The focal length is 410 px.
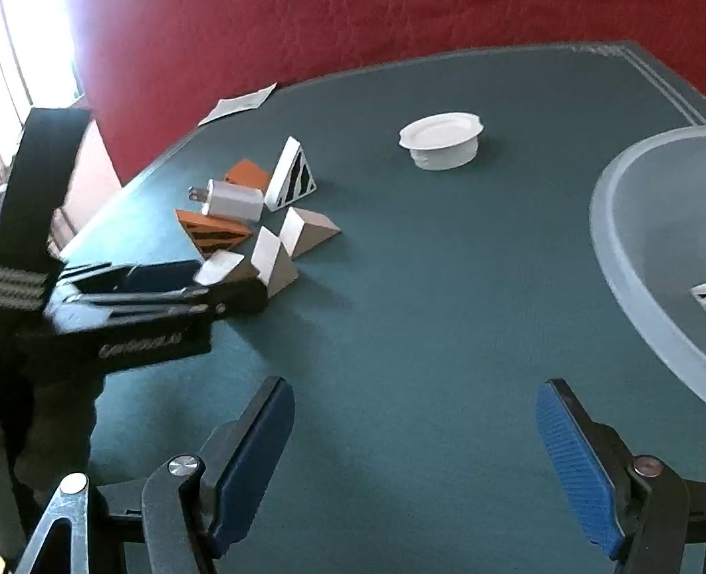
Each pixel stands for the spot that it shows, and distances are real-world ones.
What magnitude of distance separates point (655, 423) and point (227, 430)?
0.461ft

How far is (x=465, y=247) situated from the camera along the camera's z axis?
0.724 feet

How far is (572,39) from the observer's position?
510 mm

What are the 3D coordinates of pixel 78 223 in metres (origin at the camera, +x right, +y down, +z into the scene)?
(-1.451, -0.306, 1.786)

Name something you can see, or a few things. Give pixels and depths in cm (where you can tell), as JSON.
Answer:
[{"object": "clear bowl", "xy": [631, 281]}, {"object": "block", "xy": [219, 266], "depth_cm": 24.9}]

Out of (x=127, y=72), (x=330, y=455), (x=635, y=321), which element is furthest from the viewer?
(x=127, y=72)

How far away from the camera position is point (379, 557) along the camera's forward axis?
0.118 m

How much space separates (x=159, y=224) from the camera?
15.71 inches

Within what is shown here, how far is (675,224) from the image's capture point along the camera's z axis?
17.4 centimetres

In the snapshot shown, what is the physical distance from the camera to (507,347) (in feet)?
0.538

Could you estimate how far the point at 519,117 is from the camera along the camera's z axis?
327 mm

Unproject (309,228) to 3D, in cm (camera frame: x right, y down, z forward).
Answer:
(-2.8, -3.7, 26.2)

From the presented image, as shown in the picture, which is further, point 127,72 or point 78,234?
point 127,72

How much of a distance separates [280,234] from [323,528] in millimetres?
202

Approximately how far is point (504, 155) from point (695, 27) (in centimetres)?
56.8

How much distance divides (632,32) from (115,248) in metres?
0.802

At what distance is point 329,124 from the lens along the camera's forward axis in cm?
45.7

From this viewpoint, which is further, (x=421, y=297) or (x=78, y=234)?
(x=78, y=234)
